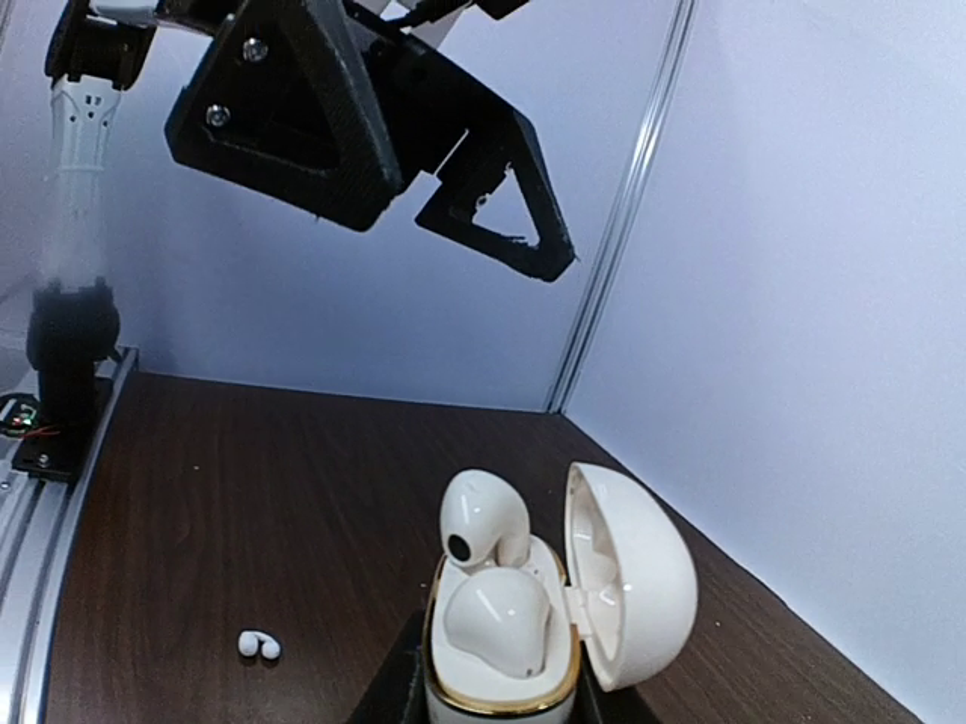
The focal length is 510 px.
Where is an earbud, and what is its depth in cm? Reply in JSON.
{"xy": [485, 519], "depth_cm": 8.4}
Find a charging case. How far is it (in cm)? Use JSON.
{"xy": [628, 599], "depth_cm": 6.3}
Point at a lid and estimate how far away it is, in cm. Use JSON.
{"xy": [628, 558], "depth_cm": 6.8}
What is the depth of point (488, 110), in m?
0.197
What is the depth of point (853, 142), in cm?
51.9
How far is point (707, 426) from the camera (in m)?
0.681
